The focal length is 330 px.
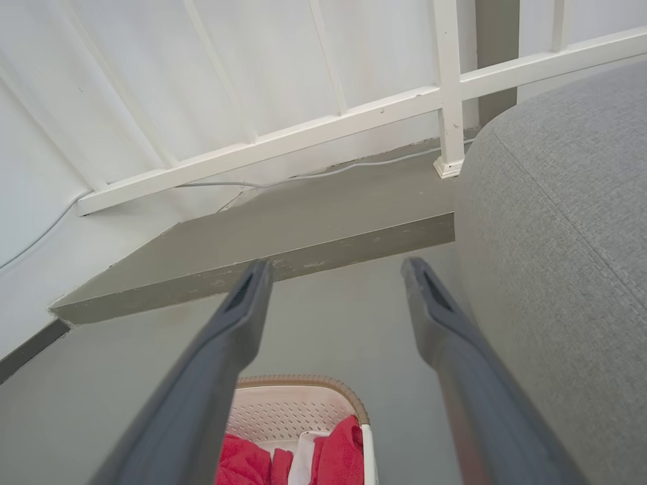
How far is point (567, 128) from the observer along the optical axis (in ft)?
0.828

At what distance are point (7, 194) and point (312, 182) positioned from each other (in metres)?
0.672

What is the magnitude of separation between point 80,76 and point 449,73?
30.22 inches

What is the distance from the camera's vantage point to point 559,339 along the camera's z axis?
0.645 feet

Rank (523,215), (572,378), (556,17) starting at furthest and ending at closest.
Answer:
(556,17)
(523,215)
(572,378)

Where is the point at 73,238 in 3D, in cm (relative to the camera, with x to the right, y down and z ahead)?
(-60.3, -1.0, 79.0)

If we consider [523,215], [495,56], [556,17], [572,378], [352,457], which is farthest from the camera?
[495,56]

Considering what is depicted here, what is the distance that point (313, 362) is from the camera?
551 millimetres

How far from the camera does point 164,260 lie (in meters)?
0.812

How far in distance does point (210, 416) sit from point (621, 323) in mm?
198

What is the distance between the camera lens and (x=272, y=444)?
1.453ft

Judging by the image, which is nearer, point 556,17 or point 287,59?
point 556,17

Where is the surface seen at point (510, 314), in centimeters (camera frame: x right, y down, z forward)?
(14.9, 5.8, 25.9)

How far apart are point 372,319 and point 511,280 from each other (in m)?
0.345

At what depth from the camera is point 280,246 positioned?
69.9cm

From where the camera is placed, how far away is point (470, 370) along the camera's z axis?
7.1 cm

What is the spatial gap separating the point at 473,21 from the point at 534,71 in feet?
0.917

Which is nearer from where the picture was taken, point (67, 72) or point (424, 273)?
point (424, 273)

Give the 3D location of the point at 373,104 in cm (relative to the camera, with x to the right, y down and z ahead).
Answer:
(9.9, -27.0, 64.0)

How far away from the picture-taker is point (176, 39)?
2.535 ft

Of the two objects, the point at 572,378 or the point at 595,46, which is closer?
the point at 572,378

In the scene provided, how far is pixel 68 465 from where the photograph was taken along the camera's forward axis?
1.808 ft

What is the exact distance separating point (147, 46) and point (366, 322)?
815 mm
